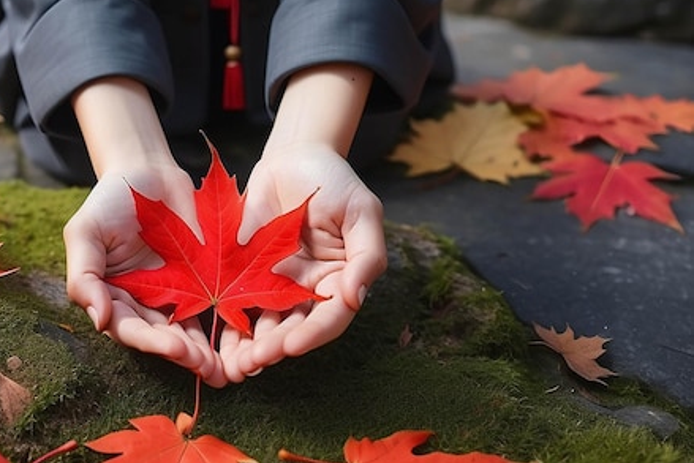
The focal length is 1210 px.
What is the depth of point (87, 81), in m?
0.849
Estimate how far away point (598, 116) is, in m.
1.104
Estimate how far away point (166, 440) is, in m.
0.662
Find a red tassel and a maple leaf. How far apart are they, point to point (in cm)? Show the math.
Red tassel: pixel (233, 79), depth: about 99.7 cm
Maple leaf: pixel (215, 256), depth: about 71.4 cm
Gap across the image: about 14.4 cm
Depth gap = 99.7 - 71.4 = 28.3 cm
Distance = sqrt(gap across the image^2 + depth gap^2) = sqrt(14.4^2 + 28.3^2) = 31.8 cm
